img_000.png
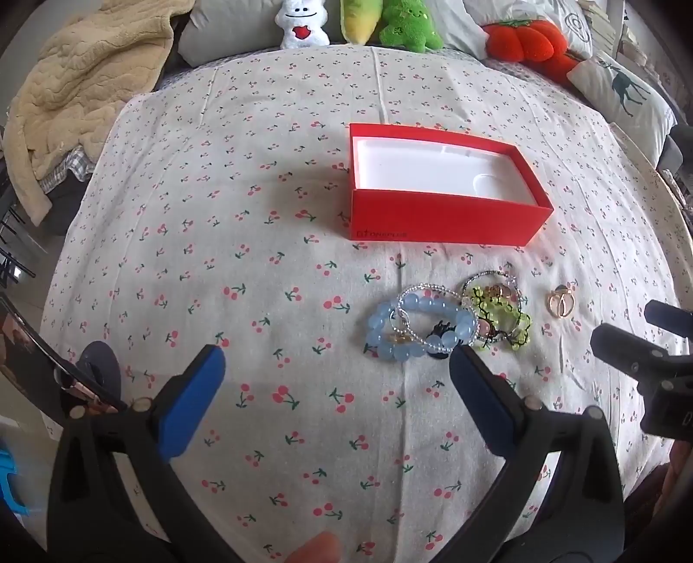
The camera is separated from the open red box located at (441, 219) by 190 mm.
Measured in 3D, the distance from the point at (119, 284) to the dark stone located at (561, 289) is 433 mm.
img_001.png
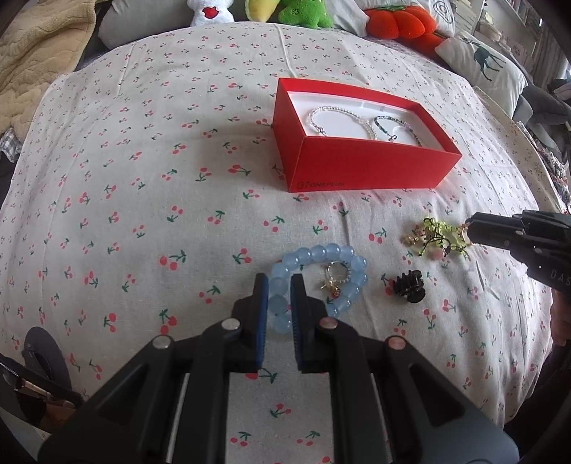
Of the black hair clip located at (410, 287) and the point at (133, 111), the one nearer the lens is the black hair clip located at (410, 287).
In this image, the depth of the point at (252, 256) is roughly 147 mm.
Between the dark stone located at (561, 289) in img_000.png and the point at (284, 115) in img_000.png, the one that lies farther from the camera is the point at (284, 115) in img_000.png.
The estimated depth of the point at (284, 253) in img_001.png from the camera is 152 mm.
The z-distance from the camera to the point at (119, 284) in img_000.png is 214 mm.
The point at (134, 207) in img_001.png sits 150 mm from the camera.
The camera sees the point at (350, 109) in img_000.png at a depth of 316 mm.
